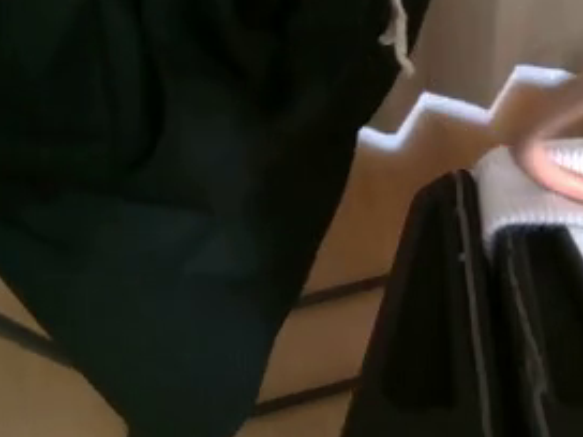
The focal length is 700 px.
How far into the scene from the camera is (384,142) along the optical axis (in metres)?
1.298

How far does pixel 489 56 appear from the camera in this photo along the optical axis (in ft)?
3.787

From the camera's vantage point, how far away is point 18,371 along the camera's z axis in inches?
50.84

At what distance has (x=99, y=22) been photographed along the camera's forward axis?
28.5cm

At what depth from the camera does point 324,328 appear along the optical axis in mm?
1205

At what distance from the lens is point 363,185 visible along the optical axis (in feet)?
4.172

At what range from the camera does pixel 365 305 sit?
1.203 meters

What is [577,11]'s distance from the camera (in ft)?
3.476
